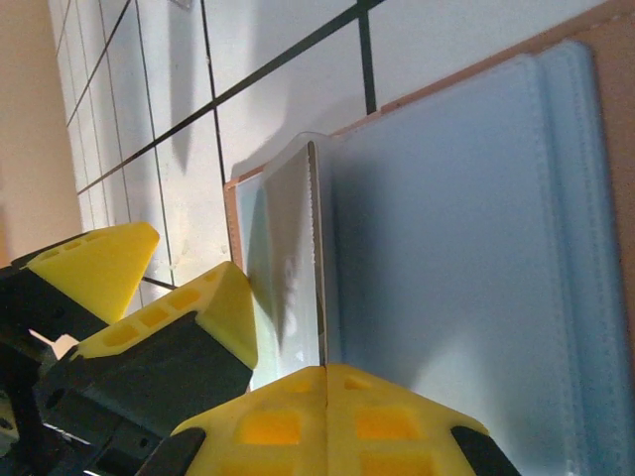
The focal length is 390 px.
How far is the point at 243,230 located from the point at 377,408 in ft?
0.39

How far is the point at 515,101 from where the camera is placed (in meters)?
0.07

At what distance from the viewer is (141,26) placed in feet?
0.83

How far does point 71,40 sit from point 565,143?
1.817 ft

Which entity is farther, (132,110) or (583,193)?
(132,110)

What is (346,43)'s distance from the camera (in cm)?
11.3

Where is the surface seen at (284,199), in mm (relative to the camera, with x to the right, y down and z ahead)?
(-11, -14, 128)

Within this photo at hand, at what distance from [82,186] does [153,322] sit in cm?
50.1

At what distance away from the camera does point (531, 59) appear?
0.07 metres

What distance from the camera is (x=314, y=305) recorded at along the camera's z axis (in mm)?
116

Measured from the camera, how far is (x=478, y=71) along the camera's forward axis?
83 millimetres

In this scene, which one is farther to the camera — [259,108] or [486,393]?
[259,108]

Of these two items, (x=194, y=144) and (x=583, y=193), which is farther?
(x=194, y=144)

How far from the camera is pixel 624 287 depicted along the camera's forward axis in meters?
0.07

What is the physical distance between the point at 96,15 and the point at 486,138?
0.40m

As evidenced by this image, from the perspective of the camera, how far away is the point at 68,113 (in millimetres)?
543

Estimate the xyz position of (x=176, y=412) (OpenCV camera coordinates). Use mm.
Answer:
(-45, 54, 124)
